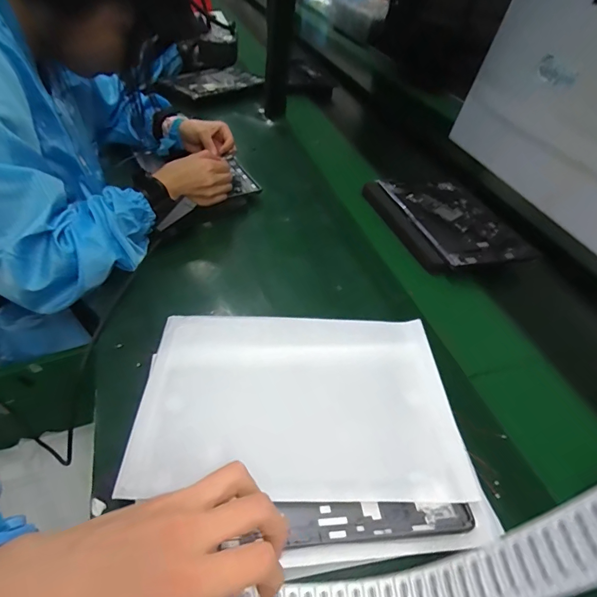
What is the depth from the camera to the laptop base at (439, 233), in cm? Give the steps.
Edge pixels: (362, 188), (537, 255)
Actual size parallel to the image plane: about 32.1 cm
Size in the image = sqrt((537 - 362)^2 + (255 - 188)^2) = 187 px
Focal length: about 390 px
Depth = focal length * actual size / size in the image = 390 * 32.1 / 187 = 66.9 cm
